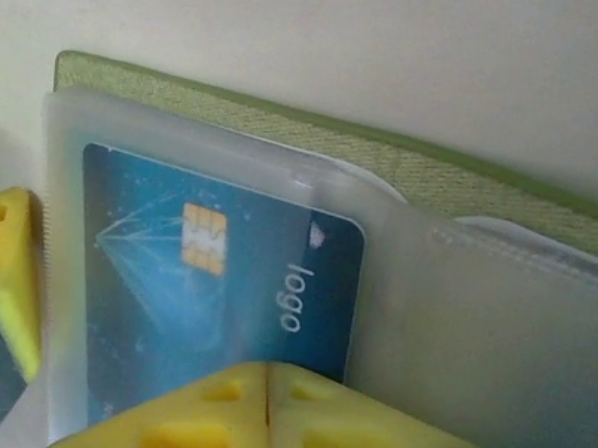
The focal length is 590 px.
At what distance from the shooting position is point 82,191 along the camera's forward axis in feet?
0.375

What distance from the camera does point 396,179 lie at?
0.084 meters

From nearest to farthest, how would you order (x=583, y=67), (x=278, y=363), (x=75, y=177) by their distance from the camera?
(x=583, y=67) < (x=278, y=363) < (x=75, y=177)

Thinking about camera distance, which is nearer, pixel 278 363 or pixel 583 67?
pixel 583 67

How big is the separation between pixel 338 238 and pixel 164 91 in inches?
1.62

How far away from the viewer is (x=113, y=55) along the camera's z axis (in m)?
0.107

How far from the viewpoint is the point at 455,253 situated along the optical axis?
0.081m

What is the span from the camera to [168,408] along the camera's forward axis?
0.076 m

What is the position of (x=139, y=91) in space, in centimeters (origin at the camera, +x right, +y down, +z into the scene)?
(-3.0, -2.5, 10.5)

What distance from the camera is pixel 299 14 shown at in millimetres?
84

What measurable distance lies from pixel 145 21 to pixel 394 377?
0.073 metres

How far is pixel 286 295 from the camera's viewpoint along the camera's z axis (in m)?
0.095

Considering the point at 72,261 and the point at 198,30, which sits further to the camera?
the point at 72,261

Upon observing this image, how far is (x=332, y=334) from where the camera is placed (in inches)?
3.70

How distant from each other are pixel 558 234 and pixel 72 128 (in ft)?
0.286

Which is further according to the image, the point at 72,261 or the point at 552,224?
the point at 72,261

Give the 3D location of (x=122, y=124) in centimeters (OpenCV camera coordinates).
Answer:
(-3.2, -1.8, 10.4)

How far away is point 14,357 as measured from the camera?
0.383 feet

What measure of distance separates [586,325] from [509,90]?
0.030 metres

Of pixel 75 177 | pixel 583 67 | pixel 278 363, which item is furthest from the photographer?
pixel 75 177

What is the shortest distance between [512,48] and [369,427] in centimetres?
4.9

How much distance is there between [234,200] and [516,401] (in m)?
0.050

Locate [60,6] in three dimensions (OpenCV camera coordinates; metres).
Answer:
(-0.048, -0.043, 0.111)
